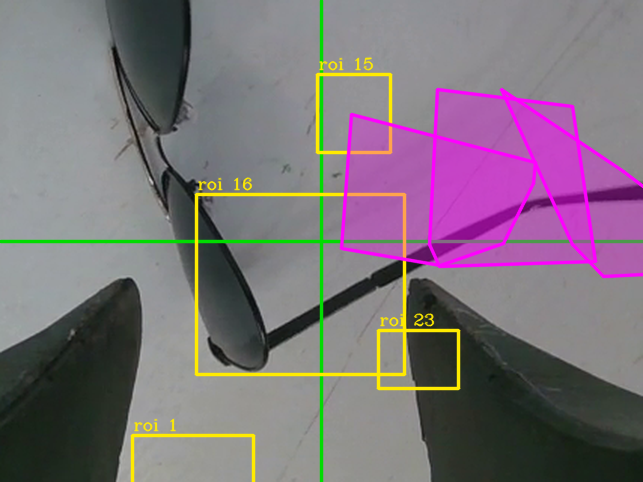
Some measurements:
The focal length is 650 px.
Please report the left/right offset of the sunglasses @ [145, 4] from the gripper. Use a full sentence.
The side offset from the fingertips to the sunglasses @ [145, 4] works out to 2.9 centimetres left.
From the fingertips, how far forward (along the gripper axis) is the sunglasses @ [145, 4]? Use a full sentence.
The approach depth from the fingertips to the sunglasses @ [145, 4] is about 5.3 centimetres.
